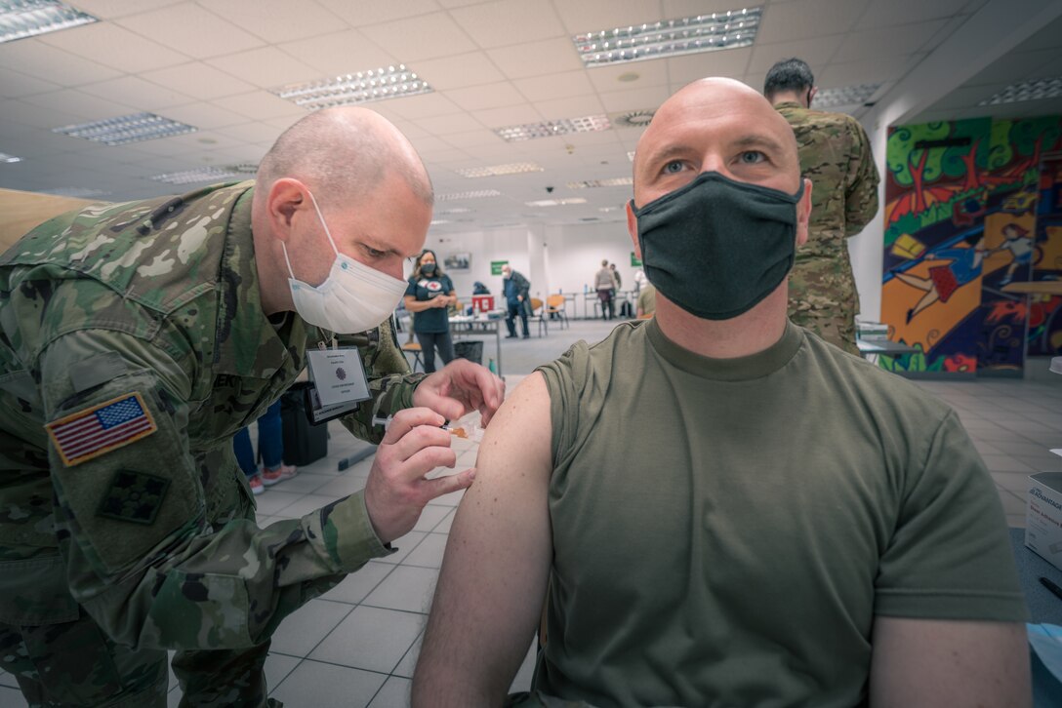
> Straight-line distance, the white surgical face mask at <346, 292> to the spot at <670, 419>?
I get 393 millimeters.
> distance from camera to the green face mask at <719, 244>?
It's 581 millimeters away.
> Between the green face mask at <719, 244> and the spot at <140, 535>, how far is it?
~562 millimeters
> Depth estimate for the white surgical face mask at <346, 292>, please.
Looks like 709 millimeters.
> What's the straight distance from the spot at <91, 325> over to the spot at <193, 227>?
Roughly 169 millimeters in a straight line.
> Work out whether the spot at <193, 227> or the spot at <91, 325> is the more distant one.
Probably the spot at <193, 227>.
> How far is the spot at <140, 535> from where the picture was taken?
About 497 millimeters from the camera.
> How far away does the spot at <670, 419> sit from the point where this was shot?
It's roughly 574 millimeters from the lens.
